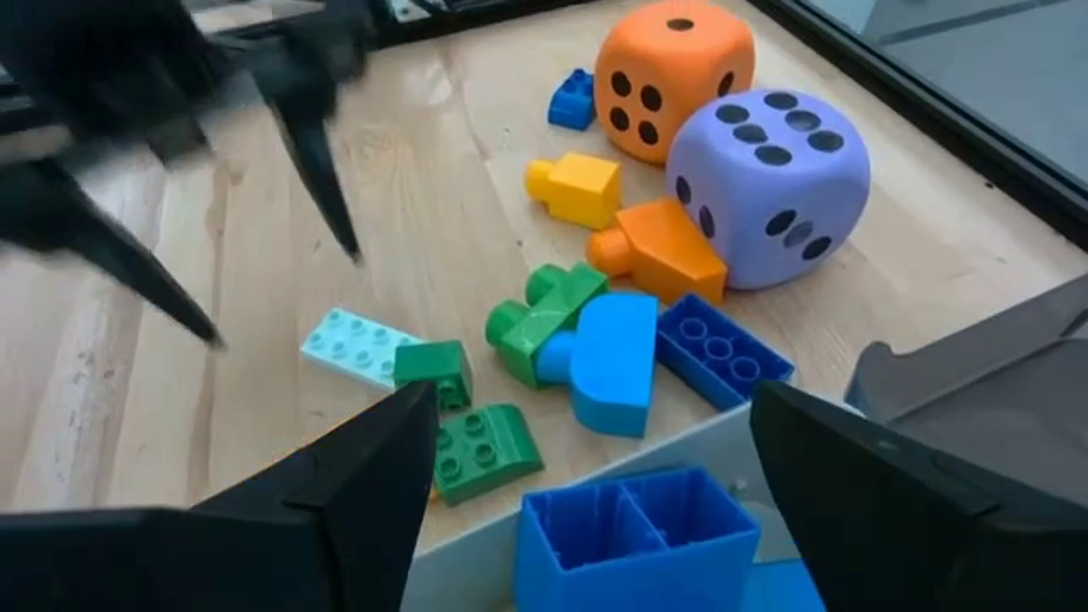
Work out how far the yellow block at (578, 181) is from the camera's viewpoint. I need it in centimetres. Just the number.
33.4

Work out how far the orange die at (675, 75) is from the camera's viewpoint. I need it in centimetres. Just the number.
32.6

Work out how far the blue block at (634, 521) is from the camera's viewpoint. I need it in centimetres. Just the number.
15.8

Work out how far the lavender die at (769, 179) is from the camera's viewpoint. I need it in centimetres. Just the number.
25.4

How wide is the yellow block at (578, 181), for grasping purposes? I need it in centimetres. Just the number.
4.3

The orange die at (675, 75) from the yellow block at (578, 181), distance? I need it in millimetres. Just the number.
85

